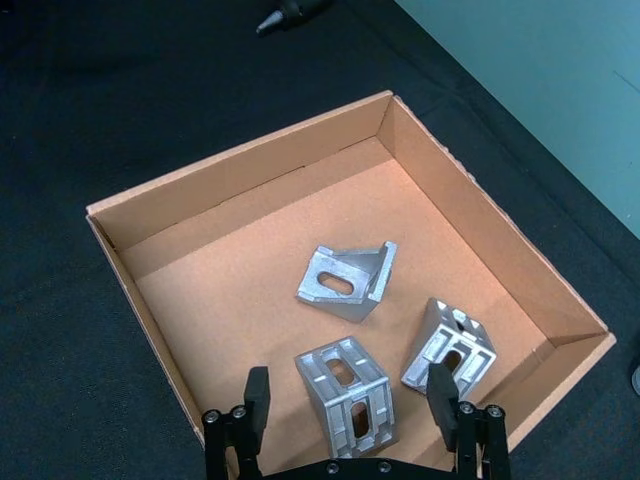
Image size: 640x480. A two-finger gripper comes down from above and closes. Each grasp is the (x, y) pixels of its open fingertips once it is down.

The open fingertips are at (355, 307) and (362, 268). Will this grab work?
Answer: No

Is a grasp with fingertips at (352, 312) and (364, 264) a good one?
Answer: No

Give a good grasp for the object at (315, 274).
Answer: [[327, 330], [377, 245]]

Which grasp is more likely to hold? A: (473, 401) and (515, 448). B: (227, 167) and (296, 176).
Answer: A

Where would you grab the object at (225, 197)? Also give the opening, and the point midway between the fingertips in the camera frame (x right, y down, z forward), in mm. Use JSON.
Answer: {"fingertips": [[466, 390], [527, 453]], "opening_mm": 41, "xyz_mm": [93, 95, 205]}

